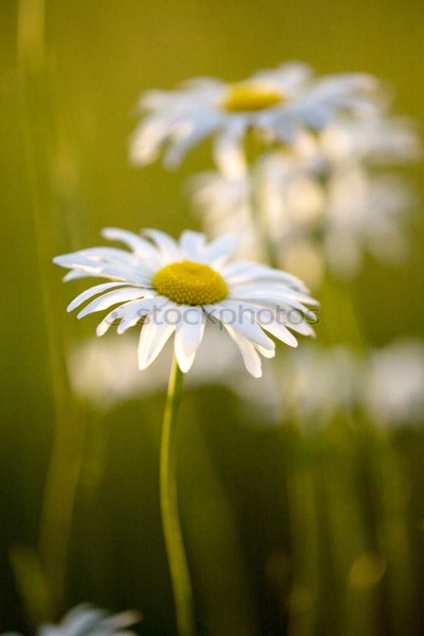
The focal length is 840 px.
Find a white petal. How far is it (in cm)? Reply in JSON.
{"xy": [270, 290], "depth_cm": 16.0}
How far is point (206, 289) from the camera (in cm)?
15.5
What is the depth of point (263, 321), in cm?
15.1
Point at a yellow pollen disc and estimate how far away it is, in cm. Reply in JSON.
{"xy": [190, 283], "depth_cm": 15.4}
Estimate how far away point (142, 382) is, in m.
0.237
